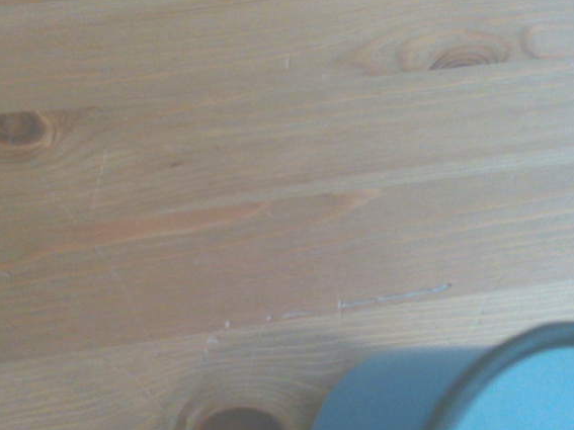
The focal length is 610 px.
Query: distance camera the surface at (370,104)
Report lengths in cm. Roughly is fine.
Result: 25
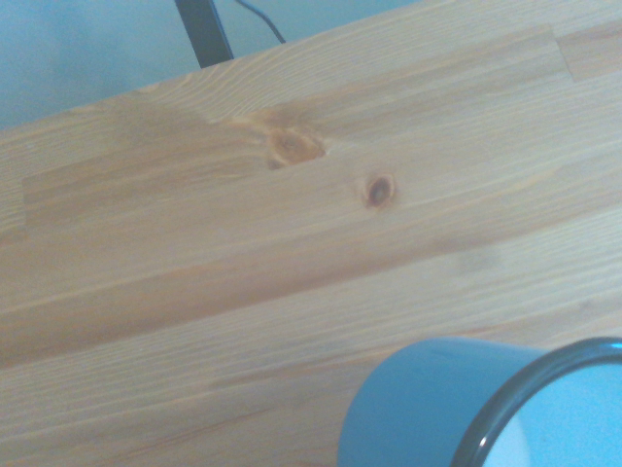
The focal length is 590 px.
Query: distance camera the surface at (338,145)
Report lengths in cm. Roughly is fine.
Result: 36
